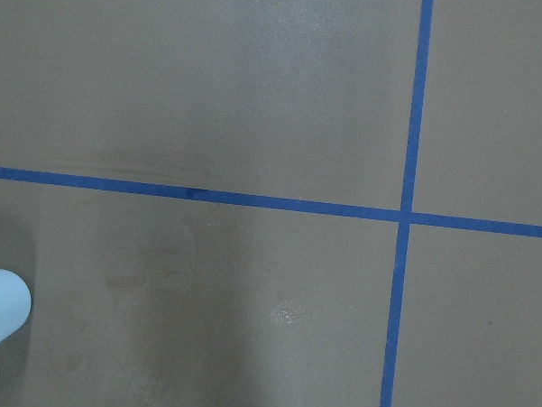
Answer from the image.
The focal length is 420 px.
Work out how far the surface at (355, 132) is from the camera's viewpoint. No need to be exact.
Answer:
36 centimetres from the camera.
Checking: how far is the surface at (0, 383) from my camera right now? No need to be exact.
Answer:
I'd estimate 36 centimetres.
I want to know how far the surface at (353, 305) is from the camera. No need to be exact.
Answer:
Estimated at 36 centimetres.
